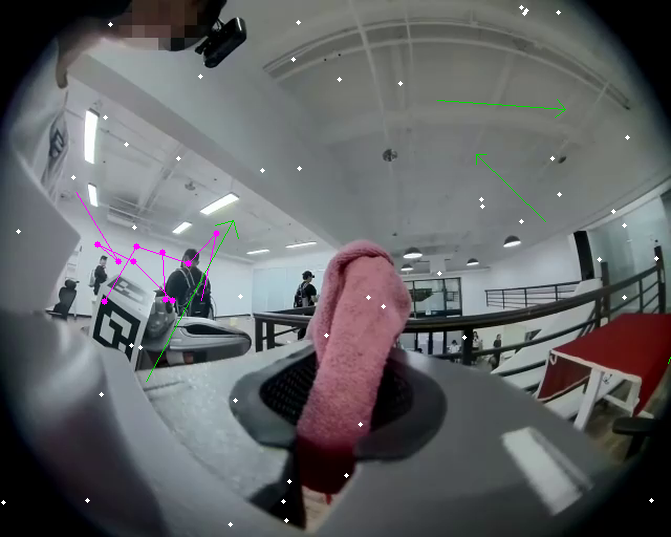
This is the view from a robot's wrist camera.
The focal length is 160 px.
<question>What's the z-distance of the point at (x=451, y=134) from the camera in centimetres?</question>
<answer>186 cm.</answer>
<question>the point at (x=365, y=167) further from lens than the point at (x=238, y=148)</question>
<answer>Yes.</answer>
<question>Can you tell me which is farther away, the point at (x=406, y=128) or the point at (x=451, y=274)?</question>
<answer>The point at (x=451, y=274).</answer>
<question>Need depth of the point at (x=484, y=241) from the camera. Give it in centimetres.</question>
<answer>553 cm.</answer>
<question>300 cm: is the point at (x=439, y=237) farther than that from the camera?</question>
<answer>Yes.</answer>
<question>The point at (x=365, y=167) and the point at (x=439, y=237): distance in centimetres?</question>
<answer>461 cm.</answer>
